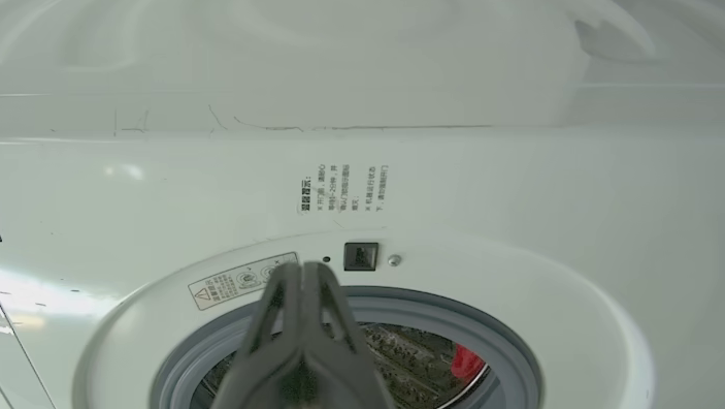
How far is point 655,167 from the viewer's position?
0.976 feet

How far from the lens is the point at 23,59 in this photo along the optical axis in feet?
1.053

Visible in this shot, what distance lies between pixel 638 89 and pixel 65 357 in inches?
16.57

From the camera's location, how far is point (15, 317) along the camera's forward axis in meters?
0.315

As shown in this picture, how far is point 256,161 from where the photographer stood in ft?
0.877

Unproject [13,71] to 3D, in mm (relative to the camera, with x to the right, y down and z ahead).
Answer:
(-221, -86, 303)

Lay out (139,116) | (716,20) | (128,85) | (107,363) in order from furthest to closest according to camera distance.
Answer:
1. (716,20)
2. (107,363)
3. (128,85)
4. (139,116)

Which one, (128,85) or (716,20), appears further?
(716,20)

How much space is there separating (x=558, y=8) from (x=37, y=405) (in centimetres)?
56.8

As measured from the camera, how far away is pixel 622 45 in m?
0.402

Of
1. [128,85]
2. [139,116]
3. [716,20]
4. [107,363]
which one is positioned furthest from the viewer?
[716,20]

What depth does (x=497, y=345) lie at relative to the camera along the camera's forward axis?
397 millimetres

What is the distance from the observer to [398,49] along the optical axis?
1.228 feet

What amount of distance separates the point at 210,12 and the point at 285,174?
247mm

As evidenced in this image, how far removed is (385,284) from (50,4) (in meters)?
0.392

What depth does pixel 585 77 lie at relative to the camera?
1.116ft

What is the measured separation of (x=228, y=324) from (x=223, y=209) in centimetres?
12.0

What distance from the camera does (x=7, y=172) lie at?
0.834 feet

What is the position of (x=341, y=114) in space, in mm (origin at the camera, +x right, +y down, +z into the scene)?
(-12, -48, 279)

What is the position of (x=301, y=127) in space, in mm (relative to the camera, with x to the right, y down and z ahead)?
(-32, -40, 265)

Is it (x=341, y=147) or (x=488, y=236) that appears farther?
(x=488, y=236)

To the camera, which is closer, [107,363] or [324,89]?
[324,89]

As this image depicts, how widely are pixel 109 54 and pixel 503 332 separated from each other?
13.81 inches
